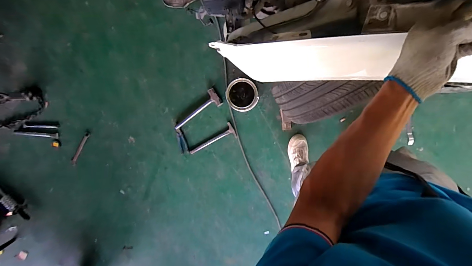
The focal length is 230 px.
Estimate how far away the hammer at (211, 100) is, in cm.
136.4
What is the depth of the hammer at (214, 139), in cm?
138.2
